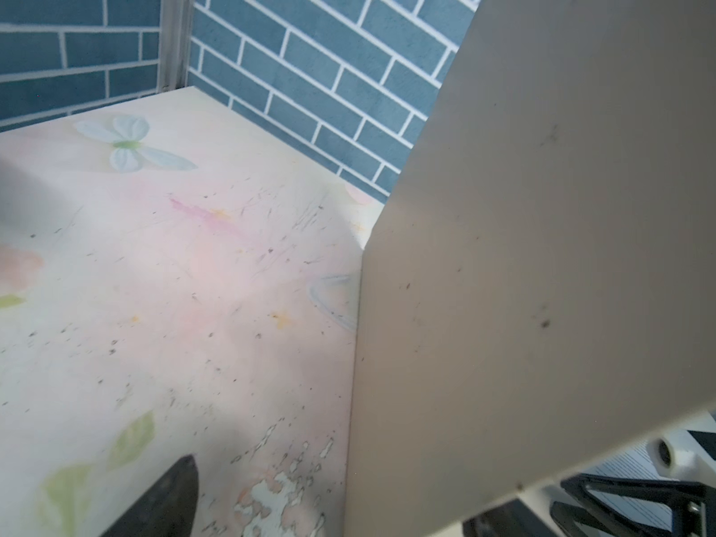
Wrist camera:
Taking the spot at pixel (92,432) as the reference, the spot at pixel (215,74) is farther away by 14.0 inches.
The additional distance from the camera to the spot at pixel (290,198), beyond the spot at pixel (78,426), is 9.9 inches.
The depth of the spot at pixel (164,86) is 18.8 inches.
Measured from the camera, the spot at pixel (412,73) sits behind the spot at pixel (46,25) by 5.9 inches.
